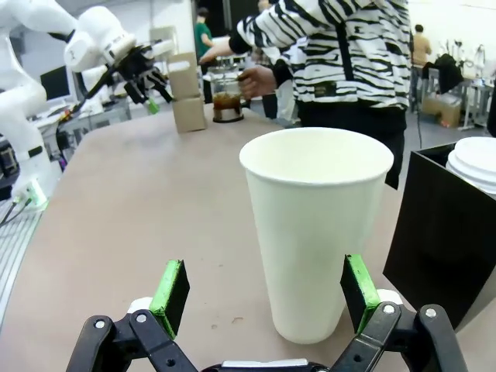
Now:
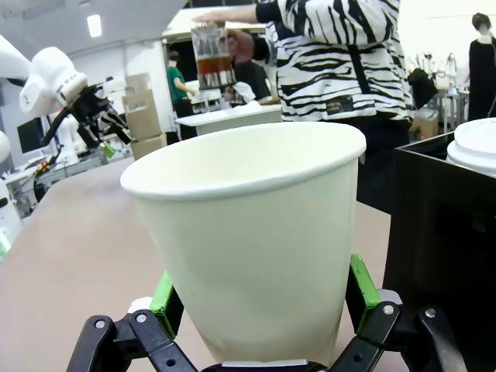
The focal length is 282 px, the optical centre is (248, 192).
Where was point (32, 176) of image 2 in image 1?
[54, 124]
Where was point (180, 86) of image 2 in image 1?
[207, 42]
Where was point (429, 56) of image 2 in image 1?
[459, 44]
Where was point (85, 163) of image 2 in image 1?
[110, 113]
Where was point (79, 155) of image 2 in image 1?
[103, 105]
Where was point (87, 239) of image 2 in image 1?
[134, 189]
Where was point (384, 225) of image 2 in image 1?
[397, 202]
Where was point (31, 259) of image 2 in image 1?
[78, 205]
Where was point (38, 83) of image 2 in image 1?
[85, 40]
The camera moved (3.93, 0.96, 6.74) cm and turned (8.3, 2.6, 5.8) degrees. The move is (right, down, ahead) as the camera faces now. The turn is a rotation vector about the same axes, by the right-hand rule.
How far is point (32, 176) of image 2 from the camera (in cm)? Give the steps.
In image 1: (54, 124)
Lens distortion: too large to triangulate
Estimated depth: about 184.2 cm
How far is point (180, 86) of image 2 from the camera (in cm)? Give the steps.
In image 1: (207, 42)
Lens distortion: too large to triangulate
Estimated depth: about 427.4 cm
